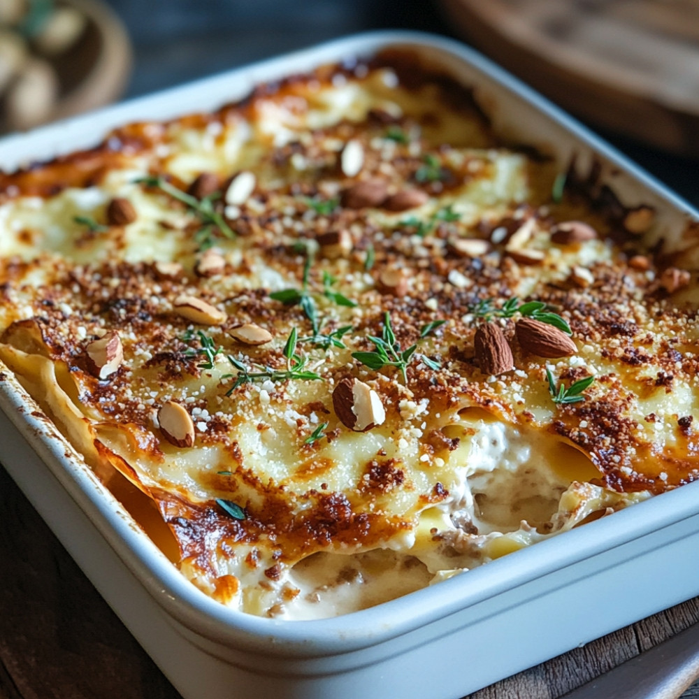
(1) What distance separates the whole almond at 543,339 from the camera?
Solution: 53.4 centimetres
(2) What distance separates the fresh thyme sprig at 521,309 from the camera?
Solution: 55.1 centimetres
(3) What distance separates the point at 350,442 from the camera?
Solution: 51.2 centimetres
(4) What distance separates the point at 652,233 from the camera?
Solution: 61.2 centimetres
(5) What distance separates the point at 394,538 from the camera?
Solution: 49.0 centimetres
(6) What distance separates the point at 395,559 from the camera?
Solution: 49.8 centimetres
